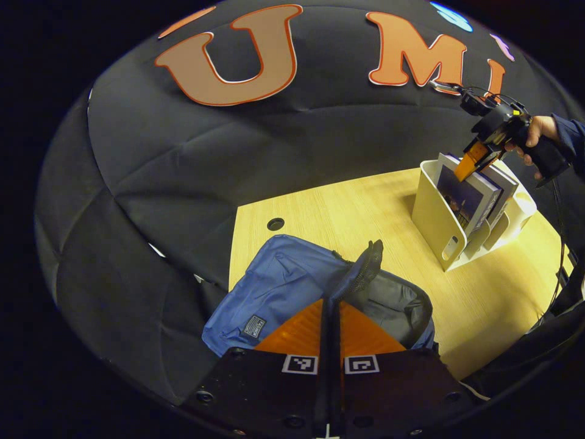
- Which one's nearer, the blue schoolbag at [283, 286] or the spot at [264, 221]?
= blue schoolbag at [283, 286]
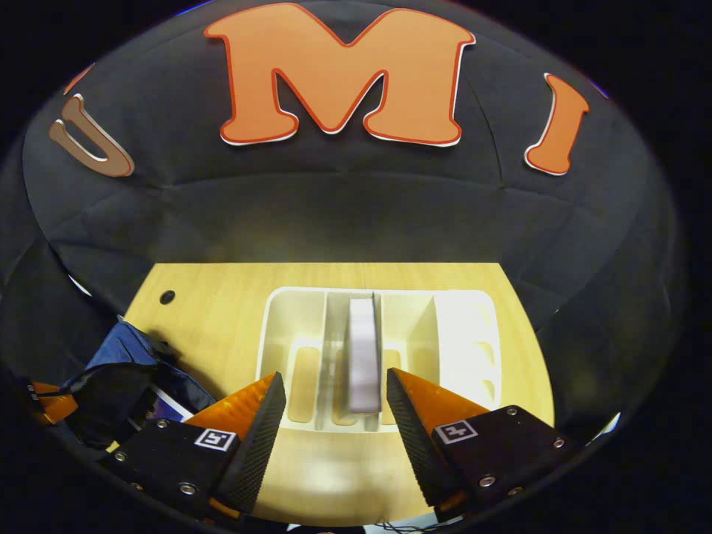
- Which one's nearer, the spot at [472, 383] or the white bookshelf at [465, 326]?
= spot at [472, 383]
